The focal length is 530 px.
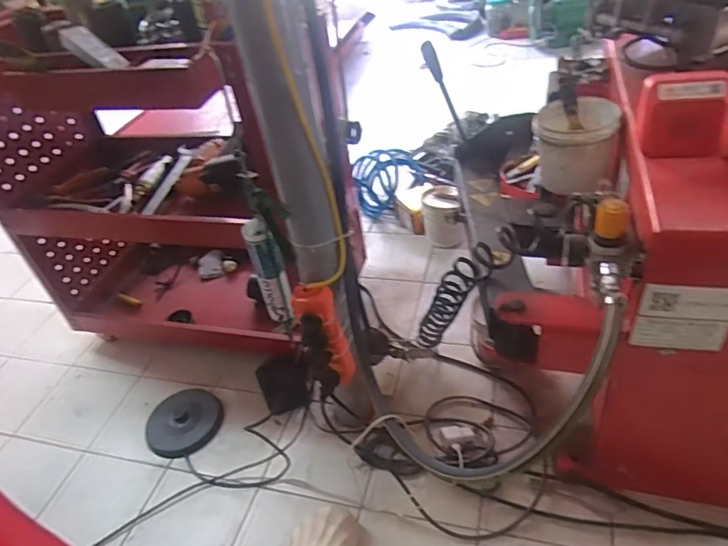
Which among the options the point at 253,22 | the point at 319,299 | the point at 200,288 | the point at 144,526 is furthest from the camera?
the point at 200,288

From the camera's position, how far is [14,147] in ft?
4.238

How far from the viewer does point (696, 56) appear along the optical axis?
2.834 feet

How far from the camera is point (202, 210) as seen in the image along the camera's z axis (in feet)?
4.038

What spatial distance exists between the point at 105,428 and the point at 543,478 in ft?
3.104

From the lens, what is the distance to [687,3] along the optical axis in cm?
84.1

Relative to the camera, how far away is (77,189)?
1.478m

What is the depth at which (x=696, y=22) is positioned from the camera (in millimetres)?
843

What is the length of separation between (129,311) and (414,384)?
2.746 feet

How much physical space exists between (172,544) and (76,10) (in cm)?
94.0

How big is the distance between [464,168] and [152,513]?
3.113 ft

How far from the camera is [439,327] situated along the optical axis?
1.149 meters

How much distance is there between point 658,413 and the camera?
0.823m

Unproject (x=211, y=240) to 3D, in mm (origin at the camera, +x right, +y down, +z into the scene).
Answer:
(-508, -110, 1758)

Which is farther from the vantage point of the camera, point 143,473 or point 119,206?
point 119,206

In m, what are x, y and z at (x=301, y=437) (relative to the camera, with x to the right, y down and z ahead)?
(-0.126, 0.331, 1.057)

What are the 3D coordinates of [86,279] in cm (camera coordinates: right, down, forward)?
(-78.3, 1.9, 148.7)

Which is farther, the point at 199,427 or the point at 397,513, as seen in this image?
the point at 199,427

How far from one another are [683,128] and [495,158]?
49.3 cm

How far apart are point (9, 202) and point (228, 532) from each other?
37.70 inches

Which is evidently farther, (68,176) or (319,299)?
(68,176)

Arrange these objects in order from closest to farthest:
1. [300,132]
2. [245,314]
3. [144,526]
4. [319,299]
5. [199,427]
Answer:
[300,132]
[319,299]
[144,526]
[199,427]
[245,314]

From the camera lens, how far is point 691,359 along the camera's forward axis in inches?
30.47
